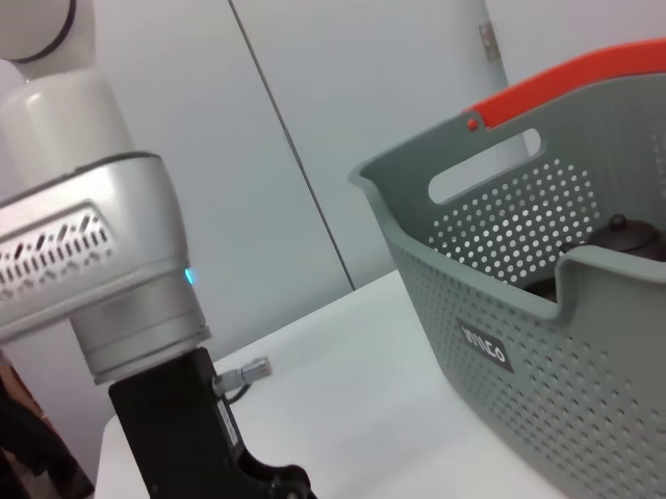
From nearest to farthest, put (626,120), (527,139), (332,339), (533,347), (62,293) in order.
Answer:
(62,293) < (533,347) < (626,120) < (332,339) < (527,139)

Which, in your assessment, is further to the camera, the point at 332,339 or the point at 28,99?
the point at 332,339

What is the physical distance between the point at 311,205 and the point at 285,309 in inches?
5.31

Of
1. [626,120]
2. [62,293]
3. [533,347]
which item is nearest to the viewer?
[62,293]

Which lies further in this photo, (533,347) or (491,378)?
(491,378)

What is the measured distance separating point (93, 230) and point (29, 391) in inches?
21.70

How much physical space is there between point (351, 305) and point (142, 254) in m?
0.472

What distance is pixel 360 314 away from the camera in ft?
2.295

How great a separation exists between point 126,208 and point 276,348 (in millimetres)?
453

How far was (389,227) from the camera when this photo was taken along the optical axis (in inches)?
16.83

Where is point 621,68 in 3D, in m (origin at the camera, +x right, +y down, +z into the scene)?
(0.227, -0.150, 0.513)

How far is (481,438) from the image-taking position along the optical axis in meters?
0.449

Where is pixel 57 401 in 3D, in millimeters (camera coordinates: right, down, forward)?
(-327, 173, 740)

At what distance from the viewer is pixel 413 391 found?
0.533 metres

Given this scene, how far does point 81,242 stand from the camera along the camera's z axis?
26.8 cm

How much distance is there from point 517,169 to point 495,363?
0.759 ft

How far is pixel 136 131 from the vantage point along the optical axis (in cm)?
68.8

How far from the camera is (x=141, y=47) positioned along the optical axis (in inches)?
26.31

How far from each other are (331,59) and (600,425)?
544 mm

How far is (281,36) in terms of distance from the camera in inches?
27.71

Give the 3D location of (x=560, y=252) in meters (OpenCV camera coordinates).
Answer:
(0.203, -0.001, 0.583)

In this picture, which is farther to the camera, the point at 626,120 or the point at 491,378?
the point at 626,120

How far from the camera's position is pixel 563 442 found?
0.335 metres
